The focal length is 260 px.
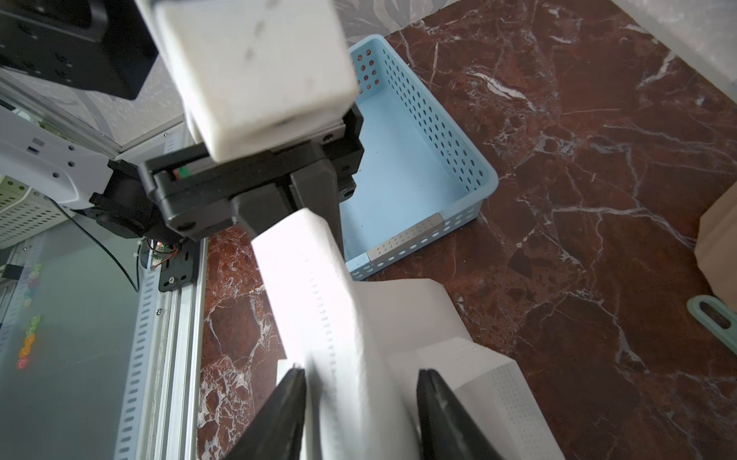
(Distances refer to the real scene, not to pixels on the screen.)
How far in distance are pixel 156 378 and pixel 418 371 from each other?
0.450 meters

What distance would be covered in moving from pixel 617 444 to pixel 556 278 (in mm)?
134

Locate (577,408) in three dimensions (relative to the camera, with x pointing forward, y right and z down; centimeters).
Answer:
(23.4, 19.7, 14.8)

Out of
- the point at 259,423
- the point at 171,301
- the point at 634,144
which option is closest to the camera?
the point at 259,423

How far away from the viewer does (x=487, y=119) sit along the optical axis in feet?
1.208

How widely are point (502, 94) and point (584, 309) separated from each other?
28.5 centimetres

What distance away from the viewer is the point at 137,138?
24.78 inches

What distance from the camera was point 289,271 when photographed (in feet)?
0.285

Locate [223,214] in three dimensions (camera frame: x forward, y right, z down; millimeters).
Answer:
(113, -60, -7)

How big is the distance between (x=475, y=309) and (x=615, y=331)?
12.1cm

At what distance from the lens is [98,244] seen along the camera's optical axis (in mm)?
527

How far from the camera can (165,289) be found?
420 millimetres

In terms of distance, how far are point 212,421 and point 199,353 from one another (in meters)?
0.086

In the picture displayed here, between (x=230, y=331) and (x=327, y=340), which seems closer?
(x=327, y=340)

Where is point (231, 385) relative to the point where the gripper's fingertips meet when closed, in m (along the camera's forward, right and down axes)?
(0.245, -0.170, 0.138)

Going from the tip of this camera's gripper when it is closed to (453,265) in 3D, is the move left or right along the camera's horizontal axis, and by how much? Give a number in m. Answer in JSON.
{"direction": "right", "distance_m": 0.112}

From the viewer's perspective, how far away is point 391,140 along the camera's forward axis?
402 mm

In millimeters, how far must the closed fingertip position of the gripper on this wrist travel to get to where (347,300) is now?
34

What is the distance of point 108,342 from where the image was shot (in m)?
0.429

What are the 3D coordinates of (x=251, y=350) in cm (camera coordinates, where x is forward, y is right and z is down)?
(34.9, -14.6, 15.0)

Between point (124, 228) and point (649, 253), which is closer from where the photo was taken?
point (649, 253)

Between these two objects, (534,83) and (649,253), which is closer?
(649,253)

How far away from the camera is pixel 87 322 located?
46.2 cm

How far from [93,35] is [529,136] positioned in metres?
0.412

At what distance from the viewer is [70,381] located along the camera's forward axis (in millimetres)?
425

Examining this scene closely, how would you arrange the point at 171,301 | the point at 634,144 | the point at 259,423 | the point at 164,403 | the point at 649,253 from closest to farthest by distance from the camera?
the point at 259,423
the point at 649,253
the point at 634,144
the point at 164,403
the point at 171,301

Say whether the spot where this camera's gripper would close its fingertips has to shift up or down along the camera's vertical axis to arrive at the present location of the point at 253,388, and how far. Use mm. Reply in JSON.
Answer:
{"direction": "down", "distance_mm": 136}
